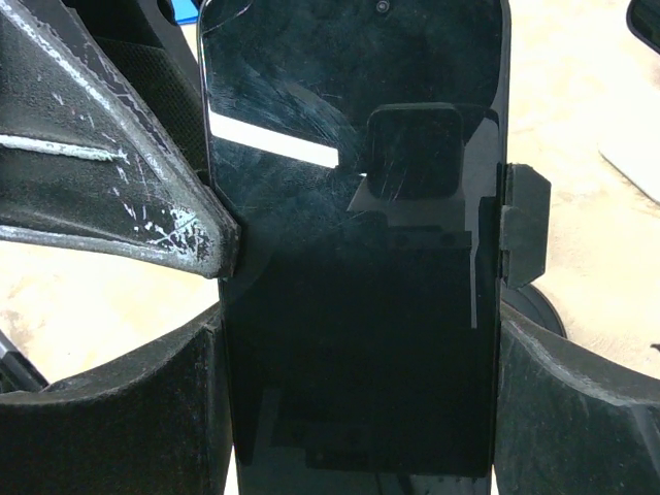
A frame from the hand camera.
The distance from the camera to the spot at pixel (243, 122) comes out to 0.105 m.
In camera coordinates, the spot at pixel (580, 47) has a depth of 0.330 m.
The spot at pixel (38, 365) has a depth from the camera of 0.454 m.
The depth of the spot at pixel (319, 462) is 0.117 m.
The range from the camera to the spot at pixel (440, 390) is 0.109 m.
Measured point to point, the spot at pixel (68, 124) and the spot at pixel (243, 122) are 0.042 m apart.
